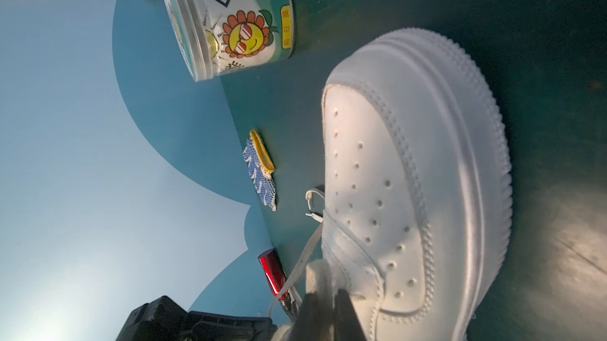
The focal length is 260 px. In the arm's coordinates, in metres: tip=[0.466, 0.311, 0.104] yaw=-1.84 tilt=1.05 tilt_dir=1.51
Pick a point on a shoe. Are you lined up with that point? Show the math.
Shoe: at (419, 209)
Spot straight below the gripper: (357, 278)
Gap right in the picture ≈ 0.004 m
Gap up in the picture ≈ 0.028 m
Picture right, in the arm's axes = (cos(yaw), sin(yaw)) = (cos(-1.84), sin(-1.84)) = (-0.266, -0.964)
Picture up, in the arm's axes = (-sin(yaw), cos(yaw)) = (0.964, -0.266)
Move = gap right · picture right + gap up · picture up = 0.004 · (-0.266, -0.964) + 0.028 · (0.964, -0.266) = (0.026, -0.011) m
New position = tip + move = (0.466, 0.311) + (0.026, -0.011) = (0.492, 0.300) m
Length of the move = √(0.026² + (-0.011)²) = 0.028 m
Lined up (within 0.02 m)? 0.028 ≥ 0.02, so no
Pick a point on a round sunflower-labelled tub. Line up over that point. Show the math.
Round sunflower-labelled tub: at (227, 0)
Spot straight below the gripper: (357, 278)
Gap right in the picture ≈ -0.176 m
Gap up in the picture ≈ 0.064 m
Picture right, in the arm's axes = (cos(yaw), sin(yaw)) = (cos(-1.84), sin(-1.84)) = (-0.266, -0.964)
Picture up, in the arm's axes = (-sin(yaw), cos(yaw)) = (0.964, -0.266)
Move = gap right · picture right + gap up · picture up = -0.176 · (-0.266, -0.964) + 0.064 · (0.964, -0.266) = (0.109, 0.153) m
New position = tip + move = (0.466, 0.311) + (0.109, 0.153) = (0.575, 0.464) m
Length of the move = √(0.109² + 0.153²) = 0.188 m
Already lined up (within 0.02 m)? 0.188 ≥ 0.02, so no
